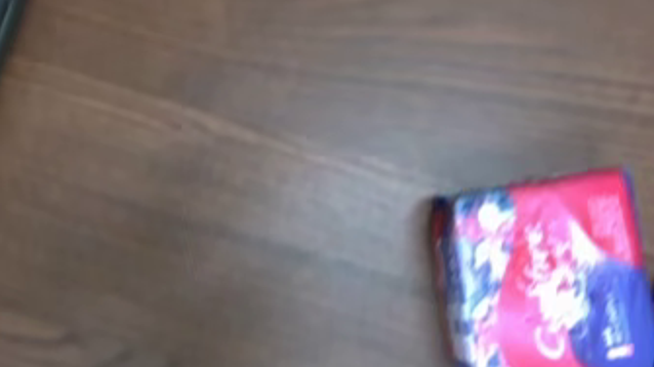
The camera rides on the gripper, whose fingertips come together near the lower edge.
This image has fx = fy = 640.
If I wanted my jaws lined up with the packet at column 543, row 285, how far would I slide sideways?
=> 0.142 m right to line up with the packet at column 543, row 285.
Along the approach vector, what's the offset from the TCP to the packet at column 543, row 285?
=> 0.231 m in the pointing direction.
